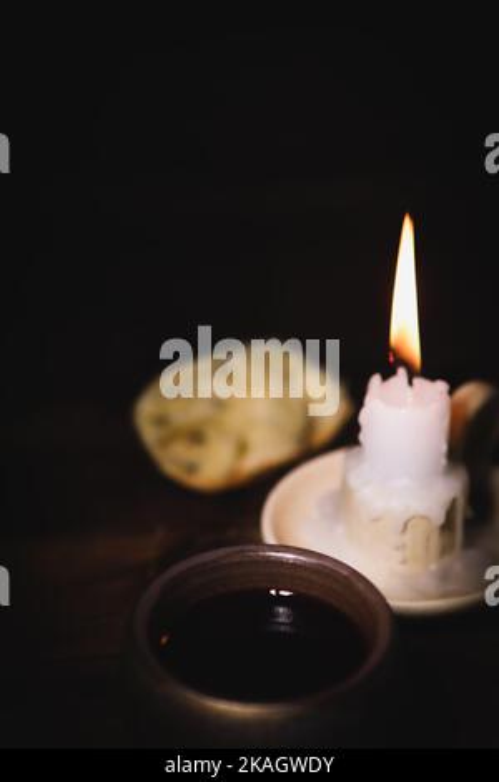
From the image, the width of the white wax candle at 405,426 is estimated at 2.7 centimeters.
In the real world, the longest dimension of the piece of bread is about 7.4 centimeters.
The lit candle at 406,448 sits 45.1 centimeters from the camera.
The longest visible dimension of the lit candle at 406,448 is 11.0 centimeters.
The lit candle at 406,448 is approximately 3.1 centimeters in width.
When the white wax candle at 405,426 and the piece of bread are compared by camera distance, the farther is the piece of bread.
